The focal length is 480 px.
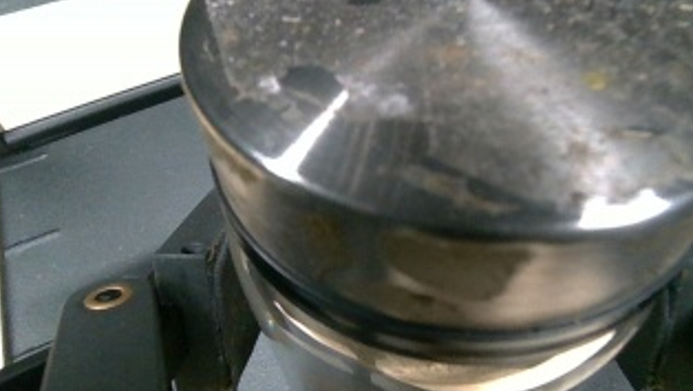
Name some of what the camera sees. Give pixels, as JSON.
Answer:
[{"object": "dark metal lid", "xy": [484, 80]}]

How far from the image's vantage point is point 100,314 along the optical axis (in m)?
0.066

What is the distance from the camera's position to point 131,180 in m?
0.176

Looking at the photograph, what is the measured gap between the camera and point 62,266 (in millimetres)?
155

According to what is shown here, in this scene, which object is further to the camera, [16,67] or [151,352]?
[16,67]

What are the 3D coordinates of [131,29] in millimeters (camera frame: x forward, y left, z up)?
(261, 115, 89)

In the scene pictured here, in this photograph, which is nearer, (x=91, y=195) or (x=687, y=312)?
(x=687, y=312)

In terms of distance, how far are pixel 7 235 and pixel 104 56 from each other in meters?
0.118

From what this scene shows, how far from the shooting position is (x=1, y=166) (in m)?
0.183

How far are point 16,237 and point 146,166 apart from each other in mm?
45

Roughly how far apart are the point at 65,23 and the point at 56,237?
16.0cm

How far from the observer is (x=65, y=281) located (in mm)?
152

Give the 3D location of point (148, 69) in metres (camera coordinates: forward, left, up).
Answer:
(0.240, 0.097, 0.062)

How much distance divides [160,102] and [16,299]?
3.49 inches

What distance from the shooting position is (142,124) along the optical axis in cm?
19.3

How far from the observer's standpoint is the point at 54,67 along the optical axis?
0.243m

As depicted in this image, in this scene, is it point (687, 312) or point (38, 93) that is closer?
point (687, 312)

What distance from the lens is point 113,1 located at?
0.916 ft
